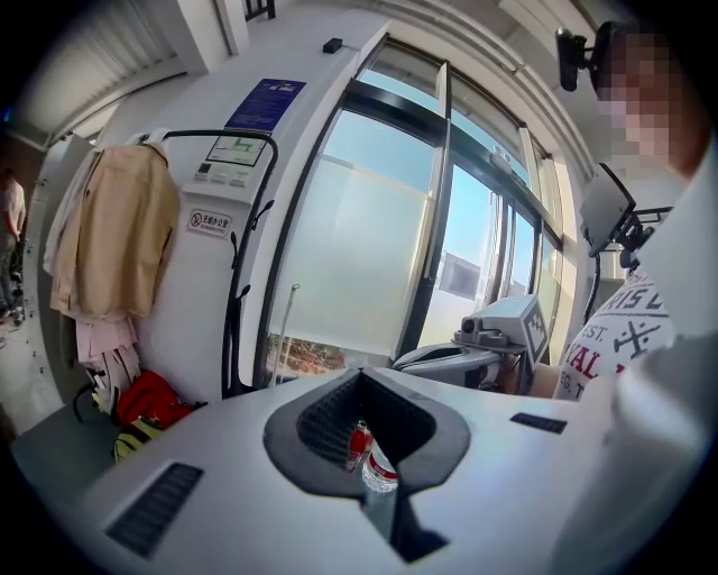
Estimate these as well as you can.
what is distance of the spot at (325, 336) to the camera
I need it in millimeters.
About 1132 millimeters
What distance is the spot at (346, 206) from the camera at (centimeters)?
About 107.6 centimeters
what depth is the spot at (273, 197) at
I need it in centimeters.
About 66.0 centimeters
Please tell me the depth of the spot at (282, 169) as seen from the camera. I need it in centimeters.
About 65.3 centimeters
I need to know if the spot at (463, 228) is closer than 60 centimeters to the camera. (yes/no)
No
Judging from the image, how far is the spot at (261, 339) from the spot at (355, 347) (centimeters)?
About 62.8 centimeters
